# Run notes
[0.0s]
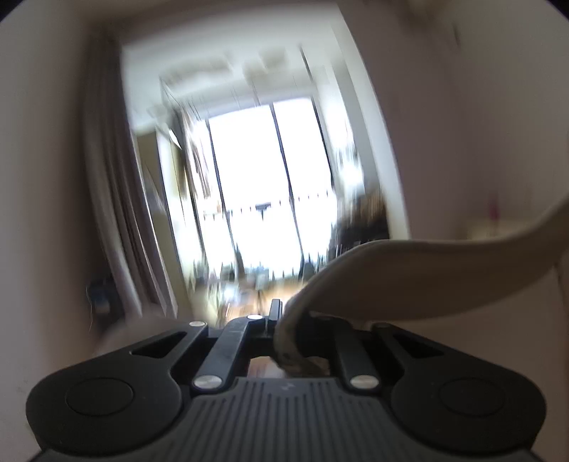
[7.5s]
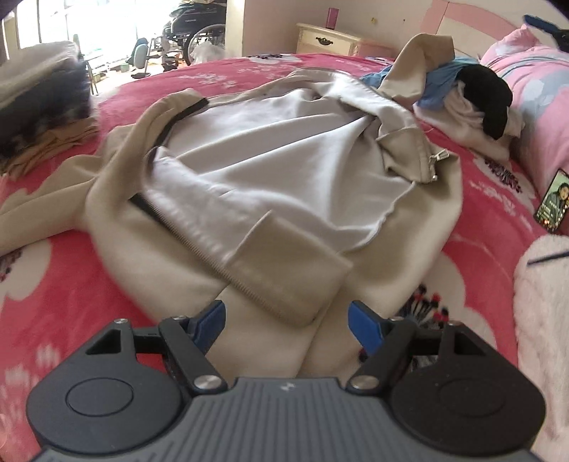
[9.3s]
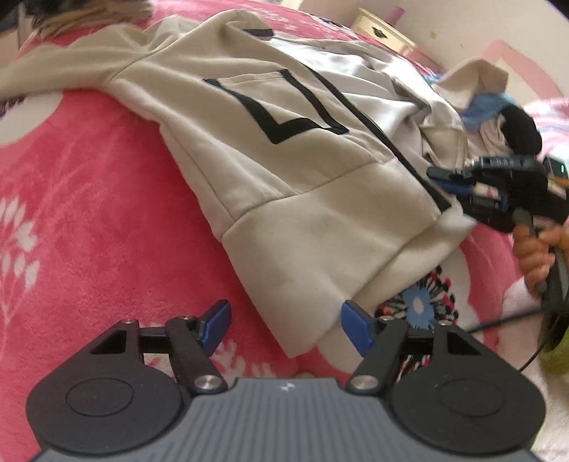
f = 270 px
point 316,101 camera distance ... 1 ft
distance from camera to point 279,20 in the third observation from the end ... 5 ft
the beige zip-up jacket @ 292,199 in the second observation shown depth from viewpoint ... 1 ft
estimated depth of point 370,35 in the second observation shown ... 5 ft
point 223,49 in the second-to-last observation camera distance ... 5 ft
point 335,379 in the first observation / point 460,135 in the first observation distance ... 7 ft
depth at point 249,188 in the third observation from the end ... 11 ft
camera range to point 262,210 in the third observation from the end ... 11 ft
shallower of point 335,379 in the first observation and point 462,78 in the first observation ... Point 335,379 in the first observation
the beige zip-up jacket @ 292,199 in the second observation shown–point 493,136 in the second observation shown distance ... 2 ft
